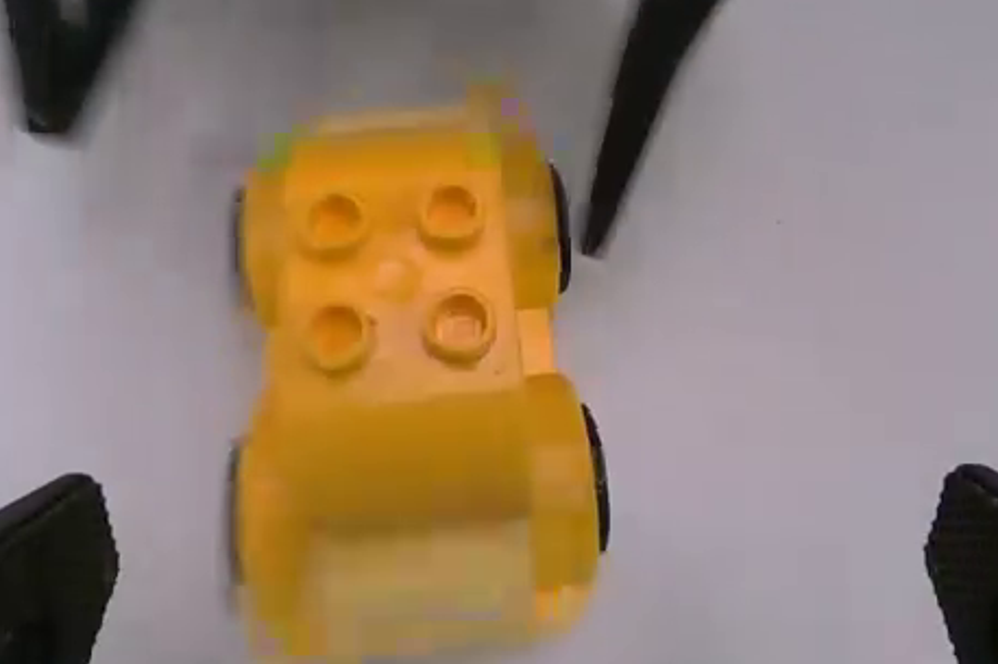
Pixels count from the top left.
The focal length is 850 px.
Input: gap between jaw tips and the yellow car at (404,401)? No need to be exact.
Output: 30 mm, roughly.
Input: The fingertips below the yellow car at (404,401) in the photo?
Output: Yes.
